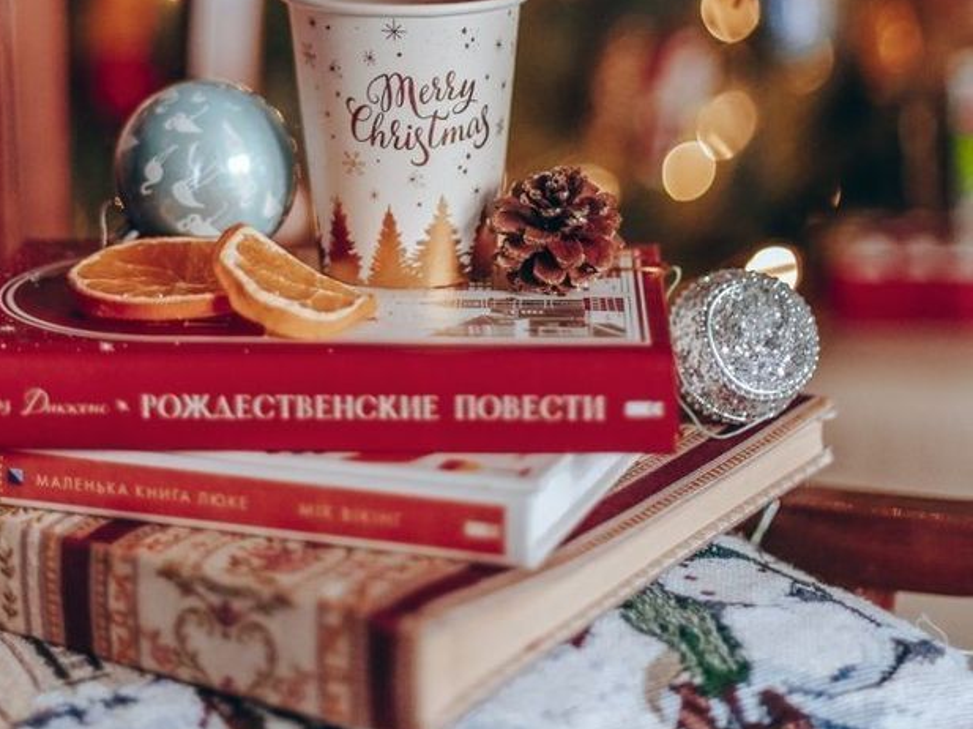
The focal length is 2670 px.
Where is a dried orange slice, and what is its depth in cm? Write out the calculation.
Pixel: (284, 289)
Opposite edges: (216, 253), (352, 324)
Span in pixels = √((352 − 216)² + (324 − 253)²) = 153 px
Actual span ≈ 4.5 cm
Distance from the camera = focal length × actual span ÷ span in pixels = 2670 × 4.5 ÷ 153 = 78.5 cm
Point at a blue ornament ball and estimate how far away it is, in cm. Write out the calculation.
Pixel: (204, 161)
Opposite edges: (115, 164), (295, 158)
Span in pixels = √((295 − 115)² + (164 − 158)²) = 180 px
Actual span ≈ 5.6 cm
Distance from the camera = focal length × actual span ÷ span in pixels = 2670 × 5.6 ÷ 180 = 83.1 cm
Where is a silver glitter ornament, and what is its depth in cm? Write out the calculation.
Pixel: (741, 346)
Opposite edges: (726, 269), (756, 418)
Span in pixels = √((756 − 726)² + (418 − 269)²) = 152 px
Actual span ≈ 4.7 cm
Distance from the camera = focal length × actual span ÷ span in pixels = 2670 × 4.7 ÷ 152 = 82.6 cm
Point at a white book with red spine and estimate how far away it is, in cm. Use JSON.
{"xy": [309, 491], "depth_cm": 73.3}
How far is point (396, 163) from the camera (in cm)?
81.8
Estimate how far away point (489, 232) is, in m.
0.825
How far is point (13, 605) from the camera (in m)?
0.758
